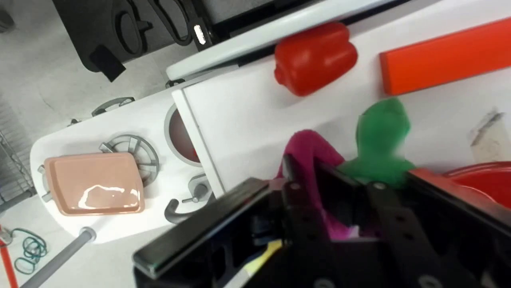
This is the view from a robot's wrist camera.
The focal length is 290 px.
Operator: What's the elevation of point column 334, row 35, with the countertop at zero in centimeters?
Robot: 3.4 centimetres
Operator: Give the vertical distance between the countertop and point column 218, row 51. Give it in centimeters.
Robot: 3.9 centimetres
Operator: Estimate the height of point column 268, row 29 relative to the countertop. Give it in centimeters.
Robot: 4.7 centimetres
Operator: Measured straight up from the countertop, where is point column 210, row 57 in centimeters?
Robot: 3.6 centimetres
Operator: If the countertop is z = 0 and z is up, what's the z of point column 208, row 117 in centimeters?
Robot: 0.0 centimetres
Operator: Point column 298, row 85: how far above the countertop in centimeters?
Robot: 3.2 centimetres
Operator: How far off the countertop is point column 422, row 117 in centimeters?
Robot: 0.0 centimetres
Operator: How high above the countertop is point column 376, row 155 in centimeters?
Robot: 7.1 centimetres
